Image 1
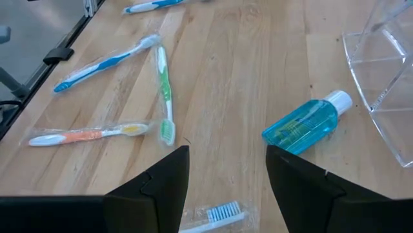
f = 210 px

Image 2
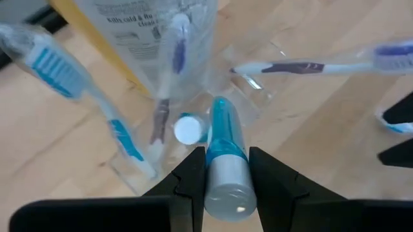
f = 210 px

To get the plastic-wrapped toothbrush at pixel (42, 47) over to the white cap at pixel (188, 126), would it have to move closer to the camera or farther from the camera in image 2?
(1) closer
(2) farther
2
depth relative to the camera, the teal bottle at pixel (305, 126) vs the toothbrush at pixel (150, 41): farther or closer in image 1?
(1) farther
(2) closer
2
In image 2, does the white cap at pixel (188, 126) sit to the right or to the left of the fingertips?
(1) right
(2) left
2
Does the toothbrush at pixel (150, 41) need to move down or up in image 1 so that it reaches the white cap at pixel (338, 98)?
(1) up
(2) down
2
